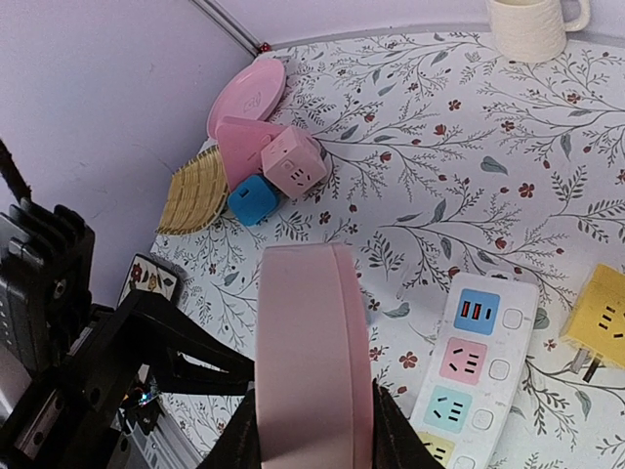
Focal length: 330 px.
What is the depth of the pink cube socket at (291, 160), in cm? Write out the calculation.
Real size ≈ 7.9 cm
Edges: (274, 138), (312, 186)
Size in the image = √((312 − 274)² + (186 − 138)²) = 61 px
Depth = focal length × real size / size in the image = 330 × 7.9 / 61 = 42.7 cm
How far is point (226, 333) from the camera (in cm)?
43.8
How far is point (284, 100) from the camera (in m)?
0.55
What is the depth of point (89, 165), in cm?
55.7
